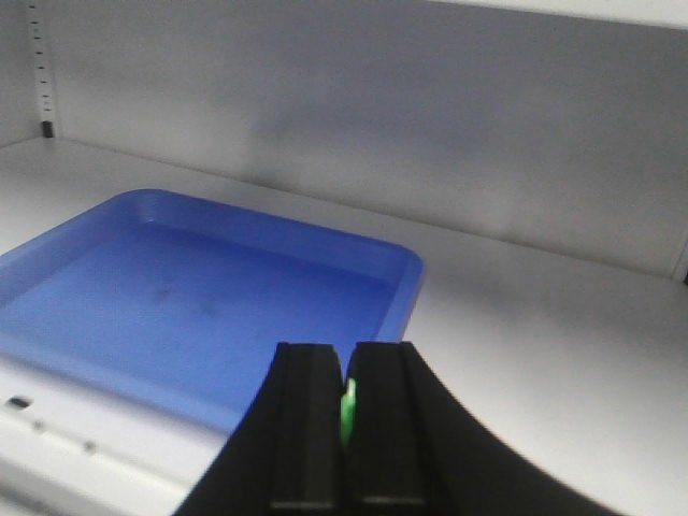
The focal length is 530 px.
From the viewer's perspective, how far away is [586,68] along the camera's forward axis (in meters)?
0.525

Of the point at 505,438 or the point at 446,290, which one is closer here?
the point at 505,438

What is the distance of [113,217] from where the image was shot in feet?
1.744

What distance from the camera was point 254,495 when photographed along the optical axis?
69 millimetres

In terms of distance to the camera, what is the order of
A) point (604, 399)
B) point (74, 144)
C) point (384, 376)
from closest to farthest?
point (384, 376) < point (604, 399) < point (74, 144)

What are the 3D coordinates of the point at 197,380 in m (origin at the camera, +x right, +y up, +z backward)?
(-0.101, -0.097, -0.369)

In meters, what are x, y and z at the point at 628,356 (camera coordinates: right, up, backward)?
(0.235, -0.096, -0.442)

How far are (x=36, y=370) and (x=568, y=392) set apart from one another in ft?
1.243

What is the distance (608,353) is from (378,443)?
42.5 cm

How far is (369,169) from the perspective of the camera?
64.2 centimetres

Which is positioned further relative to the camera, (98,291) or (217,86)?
(217,86)

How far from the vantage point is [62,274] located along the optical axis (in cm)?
46.6

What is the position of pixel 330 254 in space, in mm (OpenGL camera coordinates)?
(-12, -14, -517)

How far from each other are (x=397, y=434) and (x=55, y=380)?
1.133ft

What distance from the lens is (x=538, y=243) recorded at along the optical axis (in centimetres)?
60.8

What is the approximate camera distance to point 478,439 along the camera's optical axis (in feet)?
0.257

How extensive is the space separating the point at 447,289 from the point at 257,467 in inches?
17.56

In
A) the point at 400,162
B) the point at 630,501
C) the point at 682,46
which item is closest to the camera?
the point at 630,501

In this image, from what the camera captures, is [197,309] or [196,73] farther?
[196,73]

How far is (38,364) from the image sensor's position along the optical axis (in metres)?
0.340

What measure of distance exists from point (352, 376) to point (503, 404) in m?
0.312

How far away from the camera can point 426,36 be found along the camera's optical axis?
56.2 centimetres

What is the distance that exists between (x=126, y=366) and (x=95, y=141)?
1.615 feet
